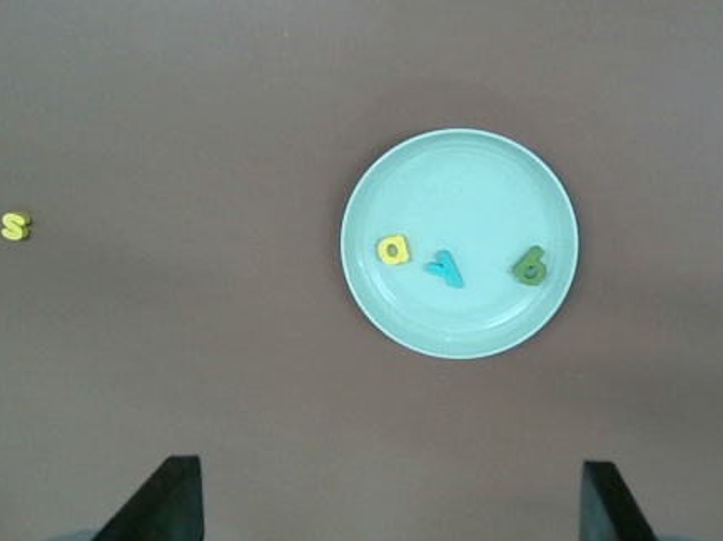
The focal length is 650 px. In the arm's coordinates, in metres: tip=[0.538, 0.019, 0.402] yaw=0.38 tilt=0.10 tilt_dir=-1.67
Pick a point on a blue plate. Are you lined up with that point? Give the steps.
Blue plate: at (471, 199)
Going straight down, the gripper lands at: (443, 216)
Gap right in the picture: about 0.024 m
Gap up in the picture: about 0.014 m
Picture right, in the arm's axes = (cos(yaw), sin(yaw)) = (cos(0.38), sin(0.38)) = (0.929, 0.371)
Picture up, in the arm's axes = (-sin(yaw), cos(yaw)) = (-0.371, 0.929)
Move = gap right * picture right + gap up * picture up = 0.024 * (0.929, 0.371) + 0.014 * (-0.371, 0.929) = (0.017, 0.022) m
New position = tip + move = (0.538, 0.019) + (0.017, 0.022) = (0.555, 0.041) m
Distance to move = sqrt(0.017^2 + 0.022^2) = 0.028 m
Lined up (within 0.02 m)? 0.028 >= 0.02, so no
